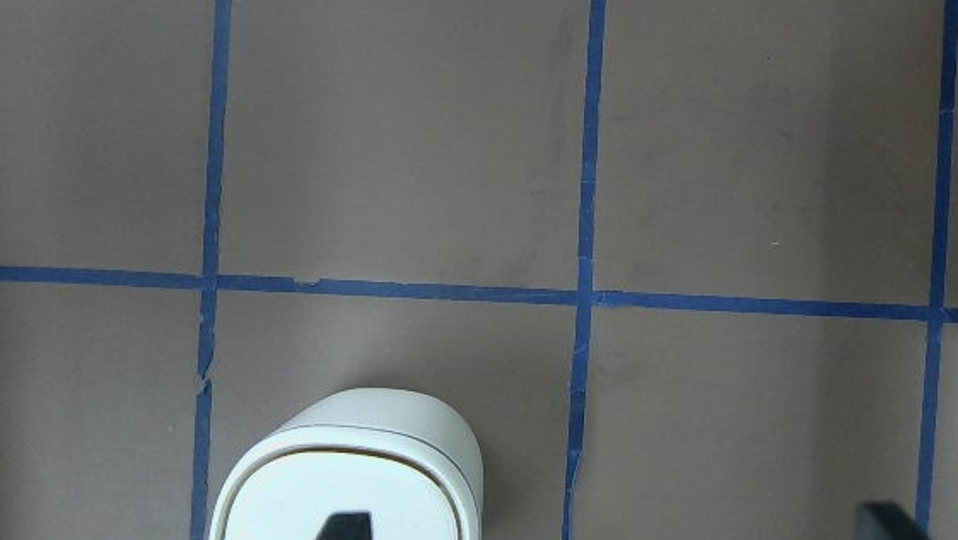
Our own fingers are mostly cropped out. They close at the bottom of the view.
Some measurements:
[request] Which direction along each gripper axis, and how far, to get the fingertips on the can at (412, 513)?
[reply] Left by 8.0 centimeters, down by 9.7 centimeters, forward by 21.9 centimeters
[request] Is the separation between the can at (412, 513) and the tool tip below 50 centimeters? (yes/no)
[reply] Yes
